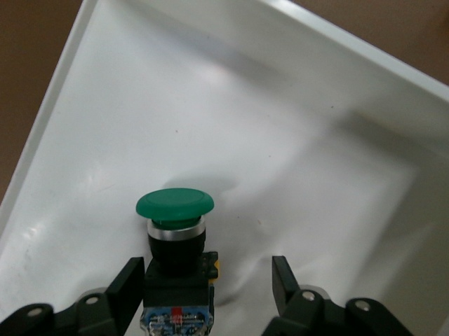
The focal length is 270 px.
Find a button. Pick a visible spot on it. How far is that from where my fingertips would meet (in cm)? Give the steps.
Where the fingertips would meet: at (208, 267), depth ≈ 16.4 cm
Button: at (175, 205), depth ≈ 14.1 cm
Forward = object depth − fingertip depth = 14.1 − 16.4 = -2.3 cm
Right of the fingertips ≈ -1.5 cm
Down from the fingertips ≈ -4.1 cm
Straight-line distance = √(forward² + right² + down²) = √((-2.3)² + (-1.5)² + (-4.1)²) = 4.9 cm
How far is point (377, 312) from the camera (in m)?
0.10
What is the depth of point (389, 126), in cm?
18.2
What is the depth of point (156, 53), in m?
0.20
